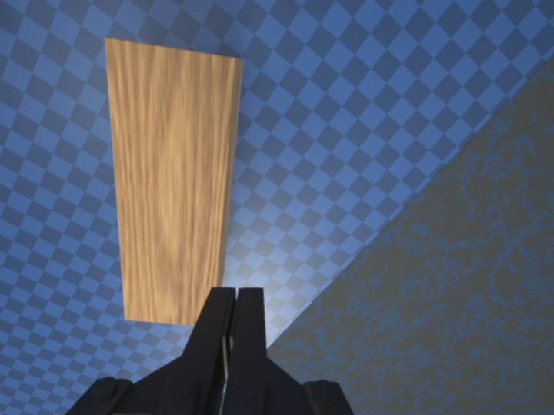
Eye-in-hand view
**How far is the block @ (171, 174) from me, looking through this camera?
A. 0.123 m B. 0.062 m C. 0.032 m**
A. 0.123 m

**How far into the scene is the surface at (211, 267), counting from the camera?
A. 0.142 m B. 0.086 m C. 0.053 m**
A. 0.142 m

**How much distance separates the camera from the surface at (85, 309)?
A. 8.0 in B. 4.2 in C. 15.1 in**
A. 8.0 in

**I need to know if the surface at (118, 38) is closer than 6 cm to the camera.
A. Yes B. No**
B. No

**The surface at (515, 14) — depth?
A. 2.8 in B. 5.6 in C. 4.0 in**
B. 5.6 in

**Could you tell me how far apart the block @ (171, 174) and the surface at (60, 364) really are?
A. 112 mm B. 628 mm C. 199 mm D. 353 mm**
C. 199 mm

